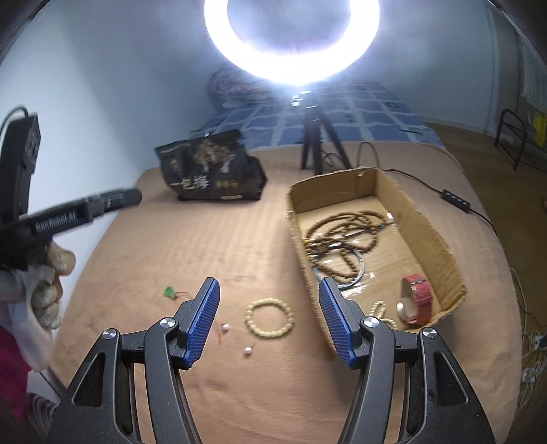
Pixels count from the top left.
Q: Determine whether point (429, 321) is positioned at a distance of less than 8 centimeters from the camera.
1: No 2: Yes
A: 1
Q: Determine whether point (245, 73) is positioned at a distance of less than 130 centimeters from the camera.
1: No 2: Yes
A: 2
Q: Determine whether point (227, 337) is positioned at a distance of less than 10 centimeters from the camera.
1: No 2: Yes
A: 1
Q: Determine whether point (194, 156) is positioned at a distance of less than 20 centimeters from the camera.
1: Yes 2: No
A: 2
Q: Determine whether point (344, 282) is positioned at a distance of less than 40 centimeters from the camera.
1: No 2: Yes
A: 2
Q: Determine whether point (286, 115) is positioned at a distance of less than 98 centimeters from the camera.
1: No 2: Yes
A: 2
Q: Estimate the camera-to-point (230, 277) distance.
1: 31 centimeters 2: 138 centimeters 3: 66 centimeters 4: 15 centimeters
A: 1
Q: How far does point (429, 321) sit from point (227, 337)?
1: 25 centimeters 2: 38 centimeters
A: 1
